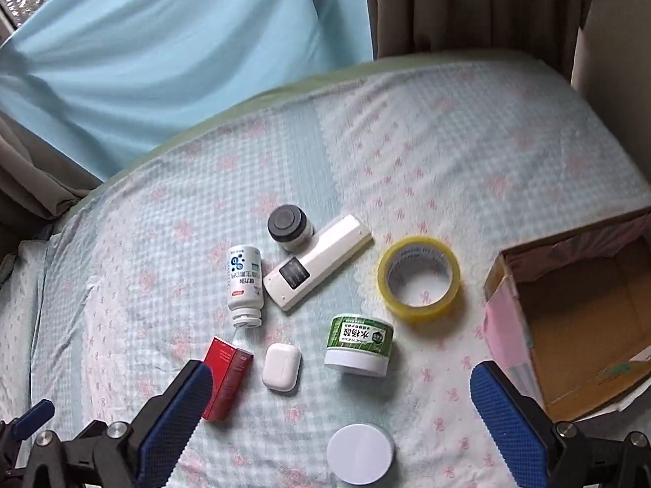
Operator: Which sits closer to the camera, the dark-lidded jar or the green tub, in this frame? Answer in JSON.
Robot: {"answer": "green tub"}
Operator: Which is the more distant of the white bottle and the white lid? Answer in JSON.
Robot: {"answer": "white bottle"}
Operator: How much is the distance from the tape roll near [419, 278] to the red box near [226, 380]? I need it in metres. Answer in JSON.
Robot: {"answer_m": 0.272}
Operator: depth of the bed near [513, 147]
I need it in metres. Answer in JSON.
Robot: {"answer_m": 0.403}
